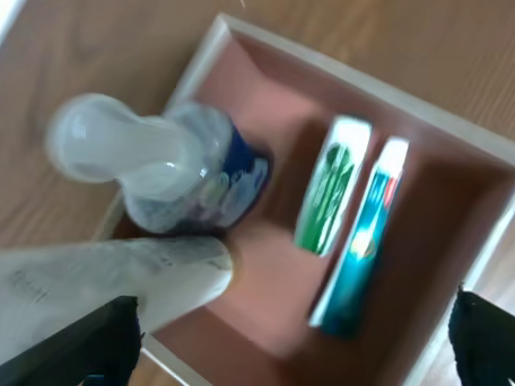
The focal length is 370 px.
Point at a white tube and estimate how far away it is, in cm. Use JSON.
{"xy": [93, 283], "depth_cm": 15.6}
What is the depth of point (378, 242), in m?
0.262
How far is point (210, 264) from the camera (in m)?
0.233
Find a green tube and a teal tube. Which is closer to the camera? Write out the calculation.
Green tube: pixel (332, 183), depth ~ 22.7 cm
Teal tube: pixel (361, 256), depth ~ 25.7 cm
Comparison: 22.7 < 25.7
Closer to the camera: green tube
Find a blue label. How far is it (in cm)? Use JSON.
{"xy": [241, 157], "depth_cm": 22.5}
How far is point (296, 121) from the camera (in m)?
0.298
